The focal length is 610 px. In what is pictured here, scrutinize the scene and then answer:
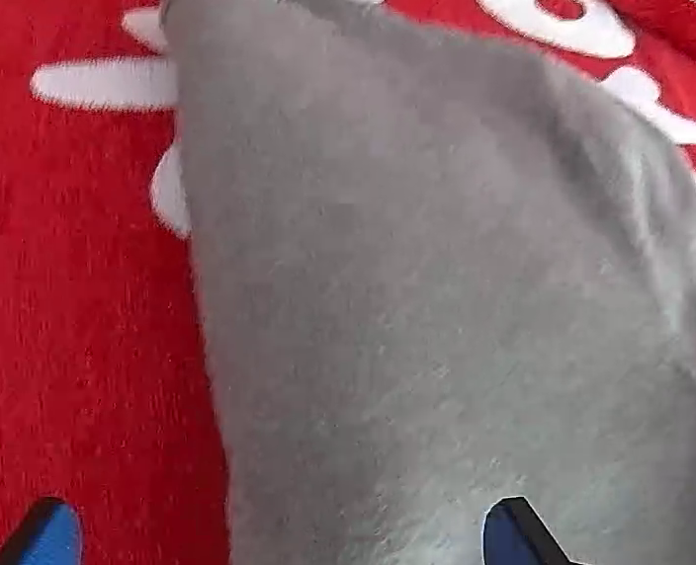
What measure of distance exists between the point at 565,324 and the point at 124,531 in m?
0.151

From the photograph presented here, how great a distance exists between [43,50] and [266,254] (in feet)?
0.486

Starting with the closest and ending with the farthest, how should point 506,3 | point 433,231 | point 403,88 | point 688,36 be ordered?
point 433,231
point 403,88
point 506,3
point 688,36

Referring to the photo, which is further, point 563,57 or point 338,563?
point 563,57

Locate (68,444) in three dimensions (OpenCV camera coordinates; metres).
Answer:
(-0.084, 0.049, 0.166)

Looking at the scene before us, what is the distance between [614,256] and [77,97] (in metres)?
0.209

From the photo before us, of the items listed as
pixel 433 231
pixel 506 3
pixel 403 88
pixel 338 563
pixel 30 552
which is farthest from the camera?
pixel 506 3

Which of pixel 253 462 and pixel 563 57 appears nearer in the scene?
pixel 253 462

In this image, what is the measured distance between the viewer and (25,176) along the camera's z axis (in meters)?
0.194

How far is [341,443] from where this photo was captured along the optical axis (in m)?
0.143

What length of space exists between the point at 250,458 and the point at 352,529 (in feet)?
0.099

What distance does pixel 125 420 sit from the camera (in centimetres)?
17.5

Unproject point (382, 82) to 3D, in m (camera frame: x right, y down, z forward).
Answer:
(0.013, -0.070, 0.206)

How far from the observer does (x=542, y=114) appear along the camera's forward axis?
226mm

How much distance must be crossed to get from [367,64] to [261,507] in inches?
6.05

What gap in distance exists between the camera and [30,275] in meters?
0.181

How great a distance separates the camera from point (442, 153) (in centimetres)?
19.5

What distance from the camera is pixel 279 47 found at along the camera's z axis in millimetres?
195

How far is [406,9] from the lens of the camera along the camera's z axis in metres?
0.297

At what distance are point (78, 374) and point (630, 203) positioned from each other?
0.685ft

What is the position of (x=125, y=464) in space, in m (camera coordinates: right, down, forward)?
(-0.067, 0.055, 0.170)

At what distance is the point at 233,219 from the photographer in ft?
0.540

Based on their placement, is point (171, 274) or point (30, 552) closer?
point (30, 552)
